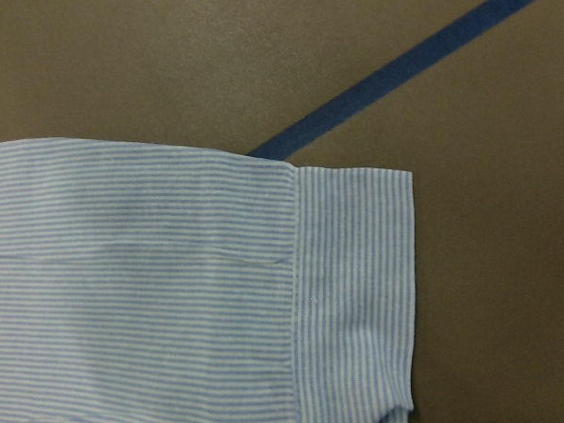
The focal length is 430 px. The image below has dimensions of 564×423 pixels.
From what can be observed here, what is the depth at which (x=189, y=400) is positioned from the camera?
0.537 feet

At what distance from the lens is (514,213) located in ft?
0.512

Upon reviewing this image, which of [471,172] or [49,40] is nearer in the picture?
[471,172]

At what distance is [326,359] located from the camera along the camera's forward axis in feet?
0.516

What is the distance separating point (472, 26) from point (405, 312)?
11.1 cm

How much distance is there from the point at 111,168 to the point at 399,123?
0.387ft

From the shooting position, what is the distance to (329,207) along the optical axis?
6.45 inches

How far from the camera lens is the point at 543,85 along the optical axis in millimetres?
158

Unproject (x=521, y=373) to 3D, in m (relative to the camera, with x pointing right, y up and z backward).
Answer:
(0.084, -0.057, -0.151)

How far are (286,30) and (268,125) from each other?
0.040m

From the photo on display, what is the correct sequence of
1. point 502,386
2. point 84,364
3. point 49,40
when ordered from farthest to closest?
point 49,40 > point 84,364 > point 502,386

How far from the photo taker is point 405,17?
0.556 ft

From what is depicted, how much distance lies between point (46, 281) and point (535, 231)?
19.3 centimetres

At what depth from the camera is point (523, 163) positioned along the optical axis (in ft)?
0.516

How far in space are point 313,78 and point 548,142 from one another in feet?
0.296

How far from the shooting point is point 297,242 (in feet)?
0.541

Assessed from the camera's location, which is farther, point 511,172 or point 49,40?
point 49,40

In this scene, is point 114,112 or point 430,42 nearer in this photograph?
point 430,42

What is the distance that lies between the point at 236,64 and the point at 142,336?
11.7 cm

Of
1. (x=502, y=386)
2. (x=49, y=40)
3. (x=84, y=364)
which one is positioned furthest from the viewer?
(x=49, y=40)

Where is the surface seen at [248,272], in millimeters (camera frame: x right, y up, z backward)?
(-13, -23, -167)

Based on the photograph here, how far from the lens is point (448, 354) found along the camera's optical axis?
0.155 m

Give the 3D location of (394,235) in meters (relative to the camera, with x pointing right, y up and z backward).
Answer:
(0.042, -0.009, -0.161)
